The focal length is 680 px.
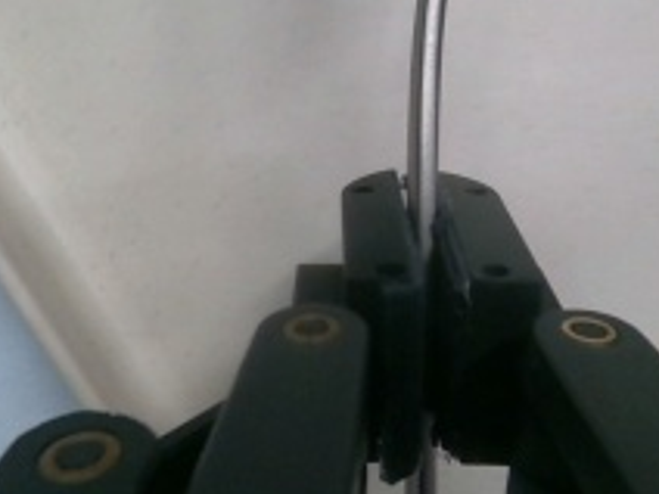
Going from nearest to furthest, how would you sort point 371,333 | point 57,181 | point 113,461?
point 113,461 → point 371,333 → point 57,181

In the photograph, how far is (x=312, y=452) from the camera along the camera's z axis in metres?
0.060

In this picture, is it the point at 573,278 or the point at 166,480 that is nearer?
the point at 166,480

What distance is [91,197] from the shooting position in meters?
0.116

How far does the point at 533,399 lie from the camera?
78 millimetres

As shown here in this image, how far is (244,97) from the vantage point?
0.121 meters

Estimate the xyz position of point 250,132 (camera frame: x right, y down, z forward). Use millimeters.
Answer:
(-14, -20, 121)

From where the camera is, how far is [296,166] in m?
0.122

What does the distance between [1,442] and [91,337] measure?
0.024 m

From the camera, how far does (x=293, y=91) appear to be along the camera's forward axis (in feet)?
0.402

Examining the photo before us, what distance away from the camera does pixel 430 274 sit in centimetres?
9.5

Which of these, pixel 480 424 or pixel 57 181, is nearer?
pixel 480 424

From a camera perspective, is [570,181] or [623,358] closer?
[623,358]

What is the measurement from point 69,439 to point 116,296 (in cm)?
5.1

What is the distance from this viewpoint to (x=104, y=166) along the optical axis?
0.116m

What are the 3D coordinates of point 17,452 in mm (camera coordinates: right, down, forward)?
(-29, 19, 64)

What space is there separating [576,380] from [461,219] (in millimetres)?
33

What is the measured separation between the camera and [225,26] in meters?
0.121

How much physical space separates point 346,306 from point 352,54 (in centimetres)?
5.6

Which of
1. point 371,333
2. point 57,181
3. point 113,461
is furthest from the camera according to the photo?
point 57,181

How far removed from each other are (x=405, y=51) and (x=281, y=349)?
72mm

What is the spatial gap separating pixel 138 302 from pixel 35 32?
4.7cm

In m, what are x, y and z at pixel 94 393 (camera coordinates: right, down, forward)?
(-0.039, 0.025, 0.114)
